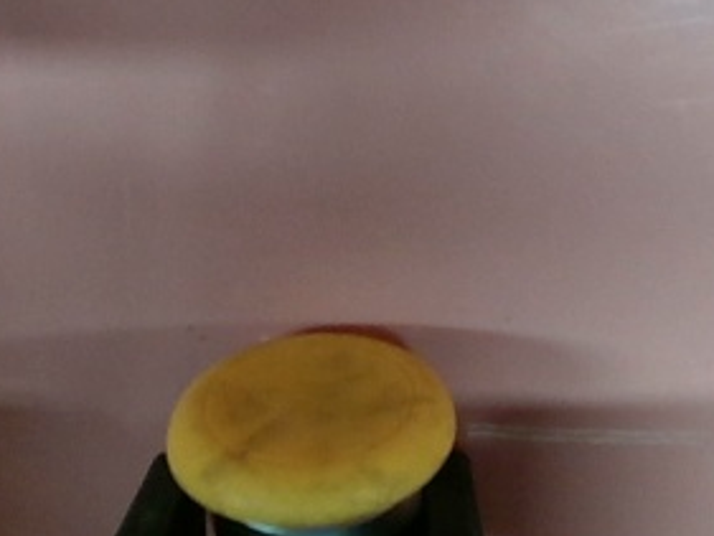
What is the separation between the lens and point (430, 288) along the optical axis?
0.15 metres

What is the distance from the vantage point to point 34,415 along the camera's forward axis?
0.17 m

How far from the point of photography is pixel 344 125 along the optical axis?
0.14m

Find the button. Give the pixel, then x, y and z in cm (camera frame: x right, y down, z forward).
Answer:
(313, 428), at (-0.6, 2.2, 13.8)

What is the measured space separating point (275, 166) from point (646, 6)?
57 millimetres

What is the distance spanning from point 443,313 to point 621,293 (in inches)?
1.05

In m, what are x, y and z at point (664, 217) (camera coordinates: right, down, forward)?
(0.045, -0.007, 0.142)

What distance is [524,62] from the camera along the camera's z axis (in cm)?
13.5

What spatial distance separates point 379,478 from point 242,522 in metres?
0.02

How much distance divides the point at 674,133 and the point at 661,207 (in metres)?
0.01

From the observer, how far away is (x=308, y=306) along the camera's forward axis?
15.3 cm

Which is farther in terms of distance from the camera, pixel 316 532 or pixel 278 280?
pixel 278 280

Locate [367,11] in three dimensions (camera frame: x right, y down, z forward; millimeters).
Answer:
(1, -36, 135)

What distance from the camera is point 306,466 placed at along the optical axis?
0.432ft

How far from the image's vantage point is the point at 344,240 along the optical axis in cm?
14.8

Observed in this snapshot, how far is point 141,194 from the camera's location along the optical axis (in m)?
0.15
